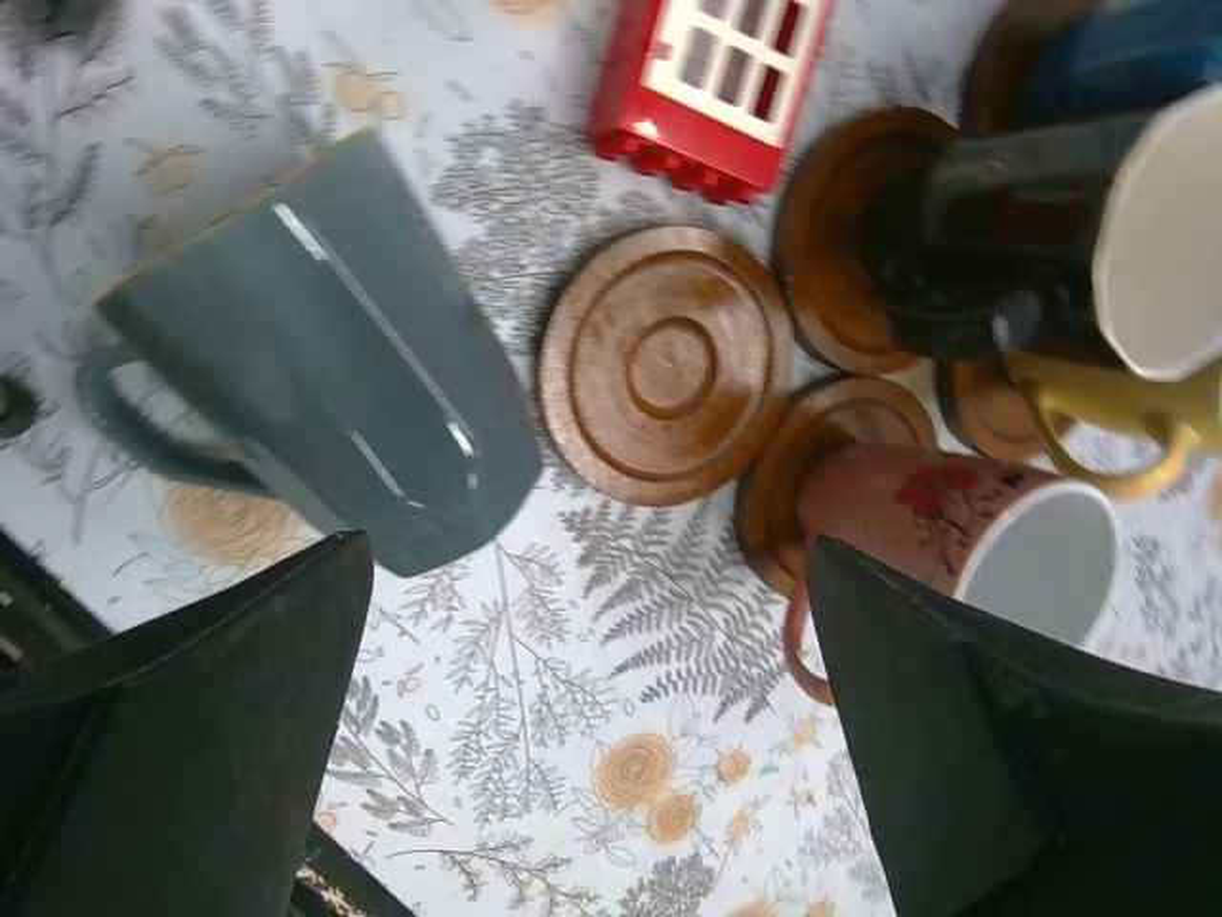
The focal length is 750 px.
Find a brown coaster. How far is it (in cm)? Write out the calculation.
Position in the image: (669, 342)
Edge pixels: (665, 228), (665, 505)
Size in pixels = 505 - 228 = 277 px
Actual size: about 10.8 cm
Depth = focal length * actual size / size in pixels = 750 * 10.8 / 277 = 29.2 cm
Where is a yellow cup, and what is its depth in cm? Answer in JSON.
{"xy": [1177, 415], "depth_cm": 27.7}
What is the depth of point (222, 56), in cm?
21.8
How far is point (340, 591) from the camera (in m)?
0.134
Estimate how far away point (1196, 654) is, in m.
0.517
